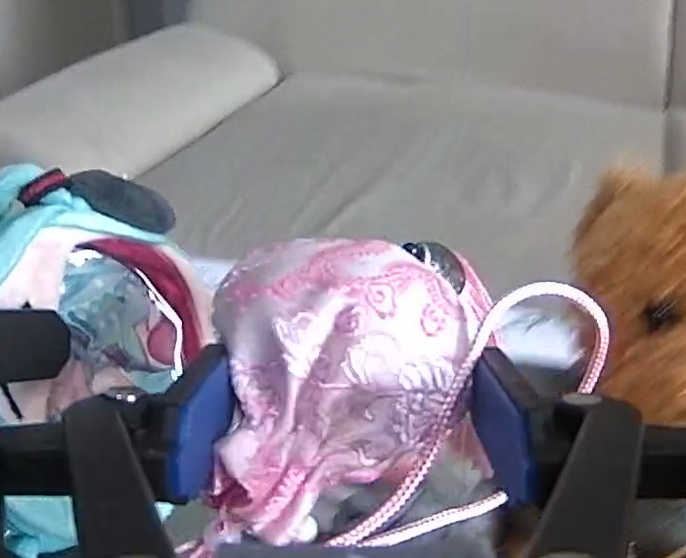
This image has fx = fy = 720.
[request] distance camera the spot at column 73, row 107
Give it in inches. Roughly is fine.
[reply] 41in.
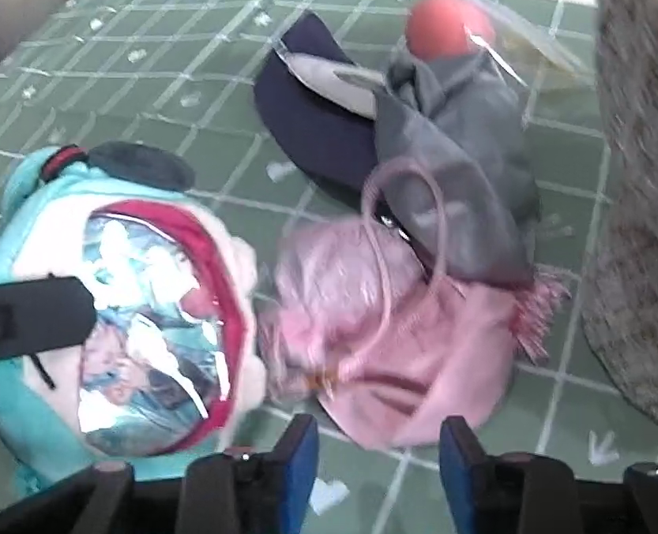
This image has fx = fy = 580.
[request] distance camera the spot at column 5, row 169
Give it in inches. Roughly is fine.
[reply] 15in.
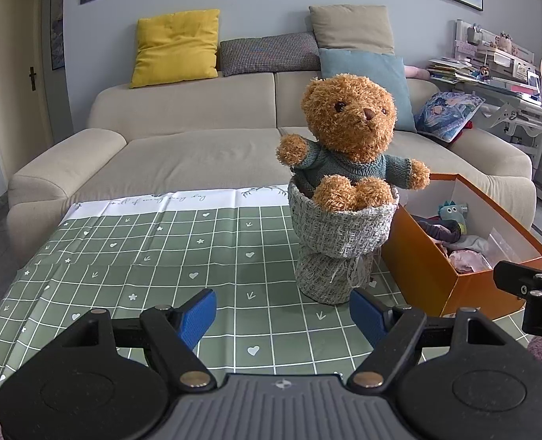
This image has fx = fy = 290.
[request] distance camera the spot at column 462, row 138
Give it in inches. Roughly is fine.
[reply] 42in.
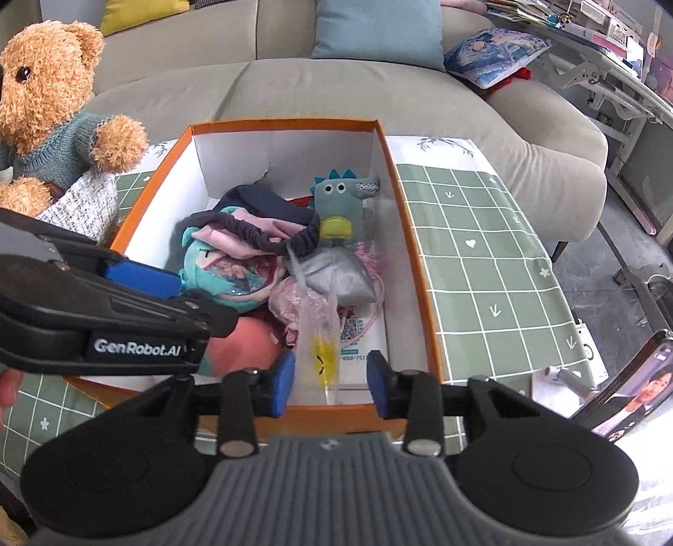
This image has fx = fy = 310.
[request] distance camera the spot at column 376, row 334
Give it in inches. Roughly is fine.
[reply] 10in.
